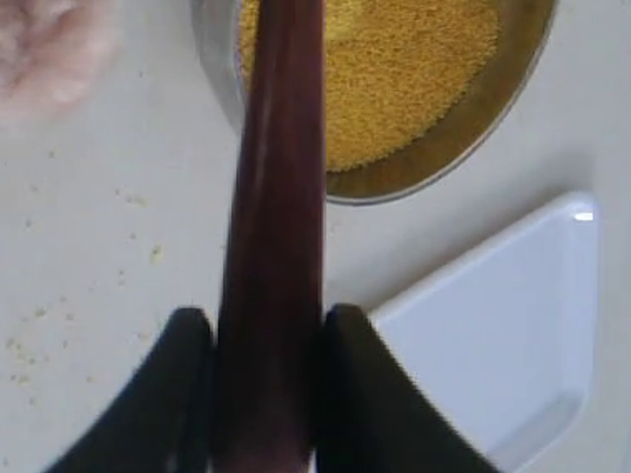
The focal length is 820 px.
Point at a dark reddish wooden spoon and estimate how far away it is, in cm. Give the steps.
Position in the image: (270, 293)
Edges: (242, 142), (323, 148)
Size in pixels = sqrt((323 - 242)**2 + (148 - 142)**2) = 81 px
Actual size ~ 1.1 cm
Distance from the camera = focal length * actual size / size in pixels = 820 * 1.1 / 81 = 11.1 cm
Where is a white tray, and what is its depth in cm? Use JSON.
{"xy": [493, 335], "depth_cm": 47.7}
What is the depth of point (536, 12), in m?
0.304
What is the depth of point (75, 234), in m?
0.301
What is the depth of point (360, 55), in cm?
29.4
